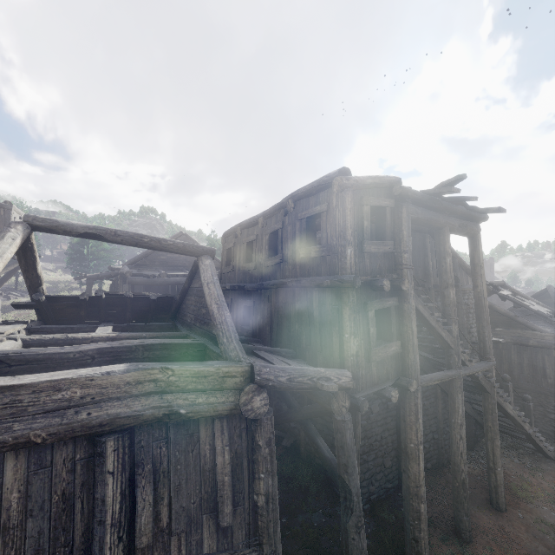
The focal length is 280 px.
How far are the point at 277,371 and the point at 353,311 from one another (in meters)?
2.71

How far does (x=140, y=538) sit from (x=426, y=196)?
391 inches

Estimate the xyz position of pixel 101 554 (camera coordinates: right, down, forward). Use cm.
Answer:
(-234, 369, 369)

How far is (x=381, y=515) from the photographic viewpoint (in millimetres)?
8977

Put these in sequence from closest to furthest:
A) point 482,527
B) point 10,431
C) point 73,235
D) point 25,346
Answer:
point 10,431, point 25,346, point 73,235, point 482,527

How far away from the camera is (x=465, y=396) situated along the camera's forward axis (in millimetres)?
11891

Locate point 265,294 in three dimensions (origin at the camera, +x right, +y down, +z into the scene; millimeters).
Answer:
(-439, 634, 10406)

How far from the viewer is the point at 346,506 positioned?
19.2 ft

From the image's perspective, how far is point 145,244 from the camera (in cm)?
845

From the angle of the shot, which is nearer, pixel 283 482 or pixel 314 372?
pixel 314 372

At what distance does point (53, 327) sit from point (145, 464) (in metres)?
7.08

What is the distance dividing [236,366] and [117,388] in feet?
5.94

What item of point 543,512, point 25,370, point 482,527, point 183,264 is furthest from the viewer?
point 183,264

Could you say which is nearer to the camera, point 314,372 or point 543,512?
point 314,372

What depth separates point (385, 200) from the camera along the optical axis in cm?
788

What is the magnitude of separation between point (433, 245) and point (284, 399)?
9542mm

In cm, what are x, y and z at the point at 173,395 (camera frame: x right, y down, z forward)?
(-163, 185, 437)

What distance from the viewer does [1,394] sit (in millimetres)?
3439

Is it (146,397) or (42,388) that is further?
(146,397)

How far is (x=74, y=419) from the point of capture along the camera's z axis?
371cm

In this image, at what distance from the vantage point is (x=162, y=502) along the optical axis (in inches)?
165

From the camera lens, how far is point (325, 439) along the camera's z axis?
10.4m

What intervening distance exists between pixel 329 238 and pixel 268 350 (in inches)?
138
